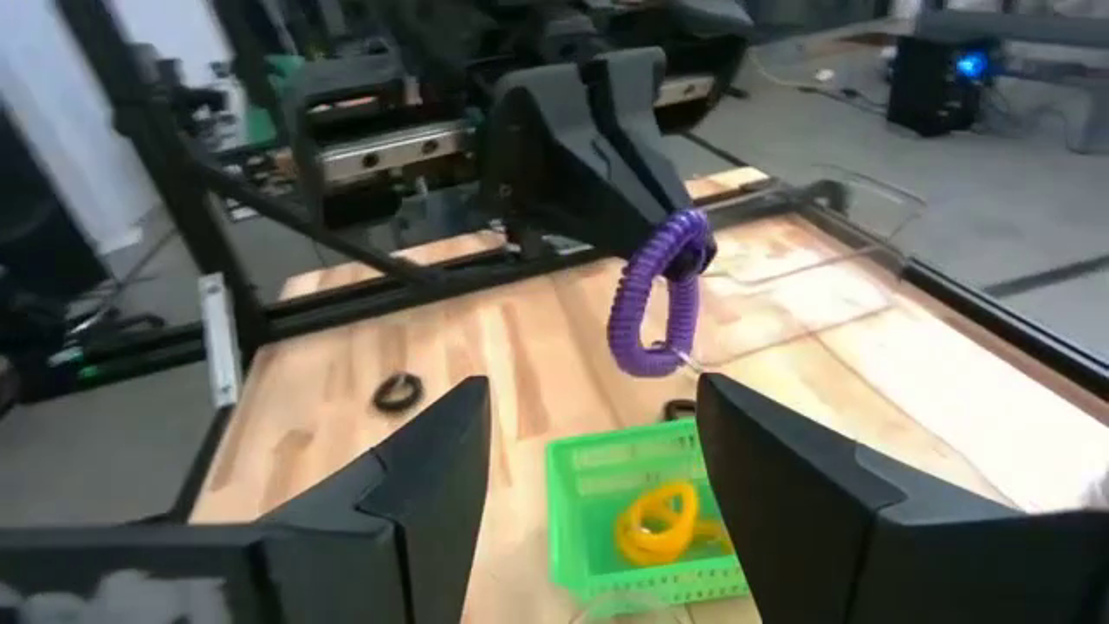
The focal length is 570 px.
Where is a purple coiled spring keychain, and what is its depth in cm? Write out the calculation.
Position in the image: (683, 234)
Edge pixels: (643, 375), (672, 213)
Size in the image = sqrt((672 - 643)^2 + (375 - 213)^2) = 165 px
Real size ≈ 5.0 cm
Depth = focal length * real size / size in the image = 570 * 5.0 / 165 = 17.3 cm
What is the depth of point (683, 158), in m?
3.497
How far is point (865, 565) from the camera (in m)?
0.061
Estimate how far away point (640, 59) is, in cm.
19.5
